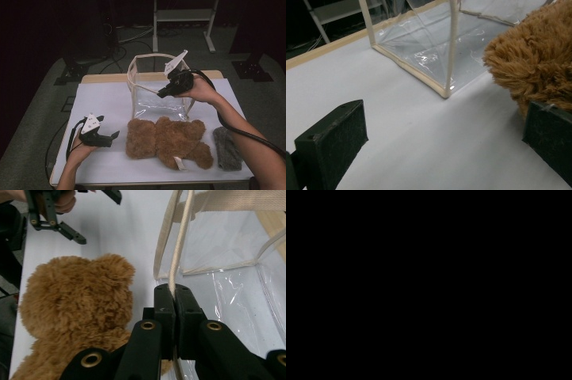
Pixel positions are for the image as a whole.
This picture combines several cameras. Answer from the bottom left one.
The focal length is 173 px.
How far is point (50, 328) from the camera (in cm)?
17.4
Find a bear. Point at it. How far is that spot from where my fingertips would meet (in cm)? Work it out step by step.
Where the fingertips would meet: at (166, 295), depth ~ 11.2 cm
Bear: at (76, 300), depth ~ 17.9 cm
Forward = object depth - fingertip depth = 17.9 - 11.2 = 6.7 cm
Right of the fingertips ~ -8.8 cm
Down from the fingertips ~ 1.0 cm
Straight-line distance = sqrt(forward**2 + right**2 + down**2) = sqrt(6.7**2 + (-8.8)**2 + 1.0**2) = 11.1 cm
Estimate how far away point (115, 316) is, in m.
0.20
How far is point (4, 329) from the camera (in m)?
0.36
